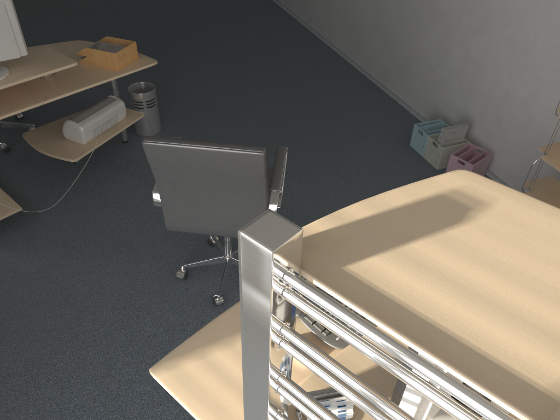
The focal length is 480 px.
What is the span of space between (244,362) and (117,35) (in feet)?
17.9

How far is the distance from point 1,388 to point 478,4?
3.66m

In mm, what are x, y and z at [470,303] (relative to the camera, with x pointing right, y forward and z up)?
(298, 759, -146)

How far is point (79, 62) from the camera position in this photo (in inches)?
125

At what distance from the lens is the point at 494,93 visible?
3.42 metres

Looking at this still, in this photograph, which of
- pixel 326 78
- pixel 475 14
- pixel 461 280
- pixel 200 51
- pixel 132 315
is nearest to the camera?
pixel 461 280

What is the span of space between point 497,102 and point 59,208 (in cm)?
307

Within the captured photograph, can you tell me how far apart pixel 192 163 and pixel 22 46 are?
1493mm

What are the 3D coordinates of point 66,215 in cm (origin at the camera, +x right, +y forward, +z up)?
(-138, 313, -3)

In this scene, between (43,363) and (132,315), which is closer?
(43,363)

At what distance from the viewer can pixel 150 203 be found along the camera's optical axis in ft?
10.6

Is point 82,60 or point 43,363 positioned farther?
point 82,60

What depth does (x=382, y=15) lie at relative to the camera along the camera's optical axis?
4.46 metres

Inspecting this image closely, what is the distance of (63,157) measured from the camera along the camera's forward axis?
3135mm

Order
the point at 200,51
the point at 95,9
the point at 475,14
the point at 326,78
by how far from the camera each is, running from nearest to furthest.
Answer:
the point at 475,14, the point at 326,78, the point at 200,51, the point at 95,9

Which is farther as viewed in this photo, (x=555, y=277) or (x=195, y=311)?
(x=195, y=311)

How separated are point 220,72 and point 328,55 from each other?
1238 mm

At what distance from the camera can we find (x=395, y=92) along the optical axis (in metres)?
4.53

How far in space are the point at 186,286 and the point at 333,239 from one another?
1.97m

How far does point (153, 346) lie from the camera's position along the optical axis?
2391 mm

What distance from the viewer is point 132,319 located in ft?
8.25

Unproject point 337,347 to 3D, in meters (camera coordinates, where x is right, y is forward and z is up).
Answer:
(0.18, 1.54, -0.44)

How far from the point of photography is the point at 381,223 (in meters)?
0.90
